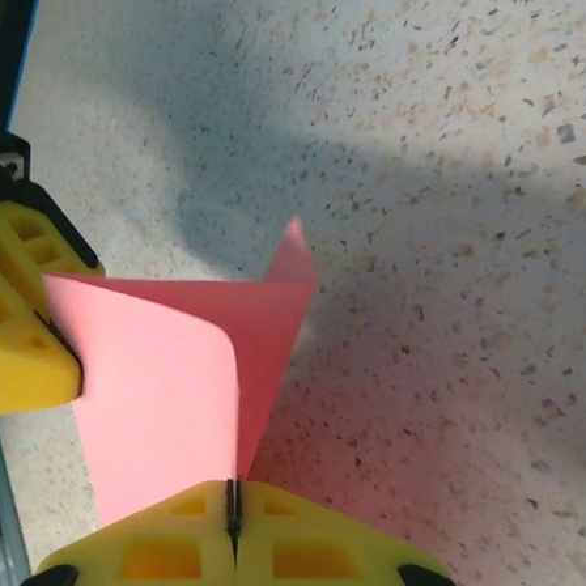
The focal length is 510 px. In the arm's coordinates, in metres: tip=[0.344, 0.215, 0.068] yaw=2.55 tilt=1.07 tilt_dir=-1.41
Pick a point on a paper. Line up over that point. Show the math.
Paper: at (185, 359)
Going straight down, the gripper lands at: (425, 488)
Gap right in the picture ~ -0.019 m
Gap up in the picture ~ 0.030 m
Picture right, in the arm's axes = (cos(yaw), sin(yaw)) = (cos(2.55), sin(2.55)) = (-0.830, 0.558)
Picture up, in the arm's axes = (-sin(yaw), cos(yaw)) = (-0.558, -0.830)
Move = gap right * picture right + gap up * picture up = -0.019 * (-0.830, 0.558) + 0.030 * (-0.558, -0.830) = (-0.001, -0.036) m
Goal = tip + move = (0.344, 0.215) + (-0.001, -0.036) = (0.343, 0.179) m
Distance to move = sqrt((-0.001)**2 + (-0.036)**2) = 0.036 m
Lined up already (within 0.02 m)? 0.036 >= 0.02, so no
